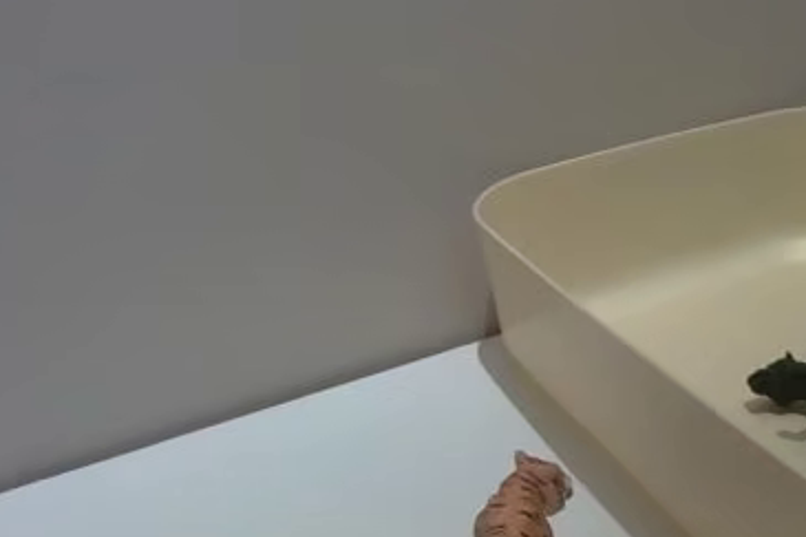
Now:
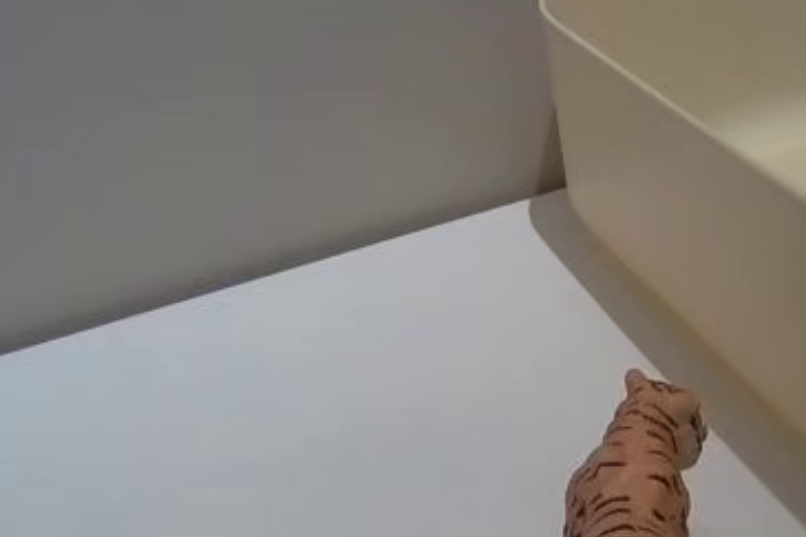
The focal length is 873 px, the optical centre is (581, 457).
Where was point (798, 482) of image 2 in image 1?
[648, 531]
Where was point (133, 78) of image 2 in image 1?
[191, 273]
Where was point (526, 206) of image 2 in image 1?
[476, 347]
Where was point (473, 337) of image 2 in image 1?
[428, 442]
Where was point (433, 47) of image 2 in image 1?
[400, 241]
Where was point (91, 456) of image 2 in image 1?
[159, 529]
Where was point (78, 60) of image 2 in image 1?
[155, 264]
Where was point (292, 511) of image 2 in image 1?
out of view
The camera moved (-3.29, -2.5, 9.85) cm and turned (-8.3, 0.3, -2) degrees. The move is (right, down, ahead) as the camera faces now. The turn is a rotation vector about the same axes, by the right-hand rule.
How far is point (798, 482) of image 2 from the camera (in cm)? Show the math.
Same point in image 1: (648, 531)
Lens distortion: small
Without the rotation = (648, 531) rotated by (8.3, -0.3, 2) degrees = (643, 407)
Disparity in x = 643 − 798 = -155 px
Pixels from centre = 643 − 581 = 62 px
Depth = (focal length × move right − pixels from centre × move ahead) / disparity = (873 × (-3.29) − 62 × 9.85) / (-155) = (-2872.17 − 610.7) / (-155) = -3482.87 / (-155) = 22.5 cm
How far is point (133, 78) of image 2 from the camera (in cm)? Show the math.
Same point in image 1: (191, 273)
Lens distortion: small
Without the rotation = (191, 273) rotated by (8.3, -0.3, 2) degrees = (177, 121)
Disparity in x = 177 − 133 = 44 px
Pixels from centre = 177 − 581 = -404 px
Depth = (focal length × move right − pixels from centre × move ahead) / disparity = (873 × (-3.29) − (-404) × 9.85) / 44 = (-2872.17 − (-3979.4)) / 44 = 1107.23 / 44 = 25.2 cm
